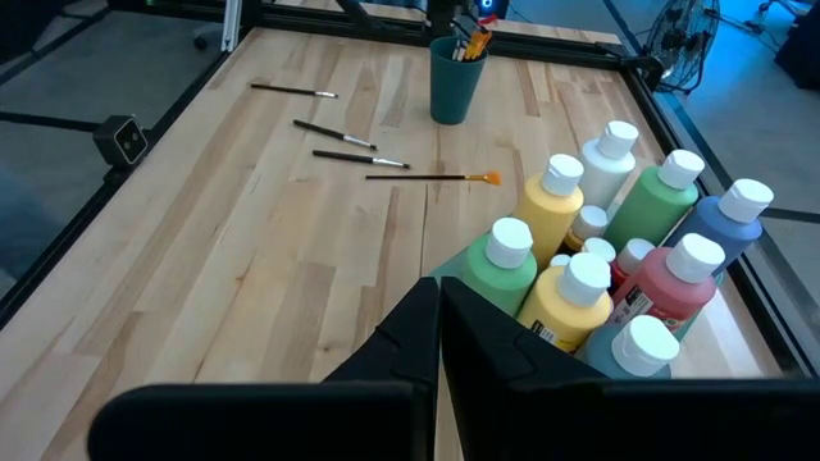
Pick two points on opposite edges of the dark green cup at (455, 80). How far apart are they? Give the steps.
True span ~ 6.6 cm
Endpoints: (431, 80), (478, 80)
Apparent span = 478 - 431 = 47 px
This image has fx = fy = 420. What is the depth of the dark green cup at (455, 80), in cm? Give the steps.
Depth = focal length * true span / apparent span = 420 * 6.6 / 47 = 59.0 cm
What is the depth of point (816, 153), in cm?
226.0
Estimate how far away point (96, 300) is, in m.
0.387
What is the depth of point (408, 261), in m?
0.451
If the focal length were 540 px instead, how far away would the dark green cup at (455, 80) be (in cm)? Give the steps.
Depth = focal length * true span / apparent span = 540 * 6.6 / 47 = 75.8 cm
